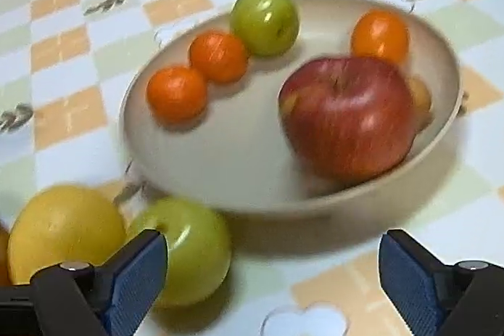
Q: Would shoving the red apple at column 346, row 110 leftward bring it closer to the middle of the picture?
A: yes
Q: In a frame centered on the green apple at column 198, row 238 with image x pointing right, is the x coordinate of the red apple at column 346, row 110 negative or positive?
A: positive
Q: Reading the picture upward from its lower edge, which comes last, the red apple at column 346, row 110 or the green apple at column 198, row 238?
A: the red apple
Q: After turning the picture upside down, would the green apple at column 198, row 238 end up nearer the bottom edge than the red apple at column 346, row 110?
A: no
